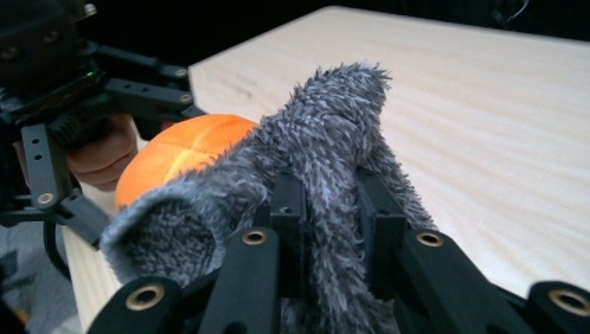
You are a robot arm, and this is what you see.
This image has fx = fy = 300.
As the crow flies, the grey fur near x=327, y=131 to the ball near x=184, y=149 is 2.2 inches.
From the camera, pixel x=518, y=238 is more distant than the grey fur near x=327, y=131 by 4.5 inches.
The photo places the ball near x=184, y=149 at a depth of 4.5 inches.
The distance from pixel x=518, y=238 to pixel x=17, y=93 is 12.4 inches.
